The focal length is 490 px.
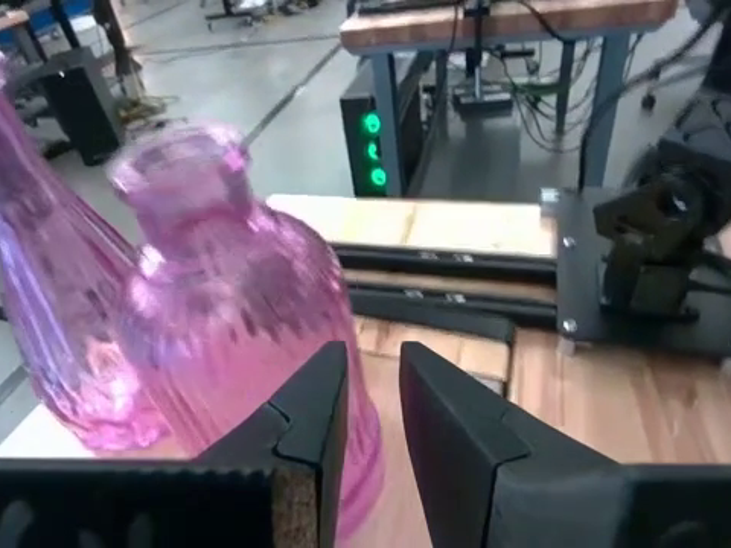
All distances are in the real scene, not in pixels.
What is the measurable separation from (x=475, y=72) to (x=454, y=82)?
11.2 centimetres

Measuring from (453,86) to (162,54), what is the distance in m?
3.624

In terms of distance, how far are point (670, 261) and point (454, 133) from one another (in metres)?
2.072

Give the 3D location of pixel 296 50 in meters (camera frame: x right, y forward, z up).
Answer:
(-0.601, 4.225, 1.922)

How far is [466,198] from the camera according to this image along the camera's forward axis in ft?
6.030

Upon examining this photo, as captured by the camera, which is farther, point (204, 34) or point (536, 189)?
point (204, 34)

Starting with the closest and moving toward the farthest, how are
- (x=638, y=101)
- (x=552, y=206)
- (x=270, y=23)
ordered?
(x=552, y=206) → (x=638, y=101) → (x=270, y=23)

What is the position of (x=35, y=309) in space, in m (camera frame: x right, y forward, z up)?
(-0.112, 0.160, -0.012)

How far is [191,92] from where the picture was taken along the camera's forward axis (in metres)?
3.776

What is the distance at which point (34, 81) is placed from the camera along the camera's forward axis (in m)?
2.742

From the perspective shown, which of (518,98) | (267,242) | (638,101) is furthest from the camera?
(638,101)

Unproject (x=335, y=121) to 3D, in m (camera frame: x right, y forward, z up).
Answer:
(-0.182, 2.969, 0.920)

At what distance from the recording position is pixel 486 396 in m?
0.079

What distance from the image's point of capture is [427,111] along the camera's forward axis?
2.383m

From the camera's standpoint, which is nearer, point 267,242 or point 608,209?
point 267,242

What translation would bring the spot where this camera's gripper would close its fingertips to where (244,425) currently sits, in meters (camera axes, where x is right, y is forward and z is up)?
(-0.020, -0.044, 0.000)

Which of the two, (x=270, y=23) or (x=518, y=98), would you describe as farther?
(x=270, y=23)

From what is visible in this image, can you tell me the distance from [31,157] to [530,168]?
2.059 metres

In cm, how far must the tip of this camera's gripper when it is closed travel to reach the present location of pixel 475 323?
32.0

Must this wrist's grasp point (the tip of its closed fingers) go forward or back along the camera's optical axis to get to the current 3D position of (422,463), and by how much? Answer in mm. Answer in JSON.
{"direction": "back", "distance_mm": 23}

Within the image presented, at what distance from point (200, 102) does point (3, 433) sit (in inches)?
107.95

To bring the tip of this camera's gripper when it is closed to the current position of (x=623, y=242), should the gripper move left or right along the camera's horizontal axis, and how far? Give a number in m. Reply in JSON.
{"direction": "right", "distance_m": 0.175}

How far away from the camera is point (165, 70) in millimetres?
4356

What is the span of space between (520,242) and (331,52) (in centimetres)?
400.5

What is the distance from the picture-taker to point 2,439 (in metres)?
1.432

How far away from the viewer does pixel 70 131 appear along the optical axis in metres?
2.890

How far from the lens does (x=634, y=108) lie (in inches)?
98.18
